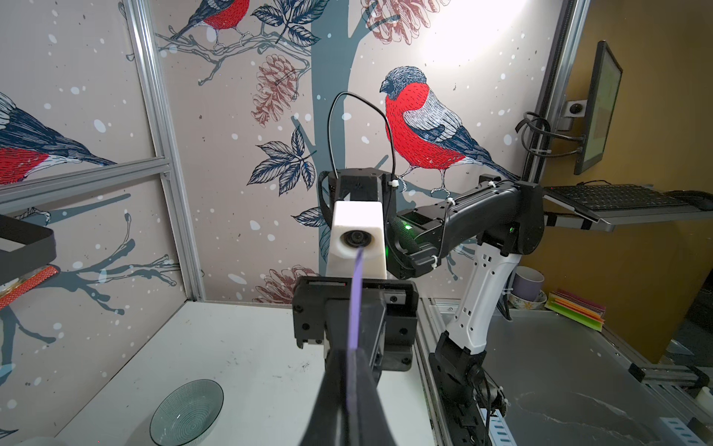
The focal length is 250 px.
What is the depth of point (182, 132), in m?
0.703
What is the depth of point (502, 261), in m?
0.439
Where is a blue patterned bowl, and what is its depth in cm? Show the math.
Position in the image: (186, 414)
Opposite edges: (164, 399), (211, 429)
Span in the image = √((211 − 164)² + (429 − 399)²) = 56 px
True span ≈ 10.5 cm
Distance from the camera = focal length × true span / span in the image = 250 × 10.5 / 56 = 46.9 cm
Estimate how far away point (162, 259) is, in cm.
76.9
